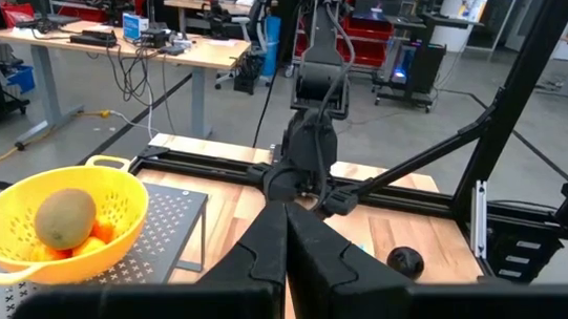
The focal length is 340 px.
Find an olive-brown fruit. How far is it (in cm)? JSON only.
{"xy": [67, 211], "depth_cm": 31.3}
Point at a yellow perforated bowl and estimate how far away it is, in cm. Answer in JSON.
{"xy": [4, 221], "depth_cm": 33.5}
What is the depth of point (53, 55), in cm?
422.2
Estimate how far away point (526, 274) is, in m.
0.753
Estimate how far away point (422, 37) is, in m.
3.519
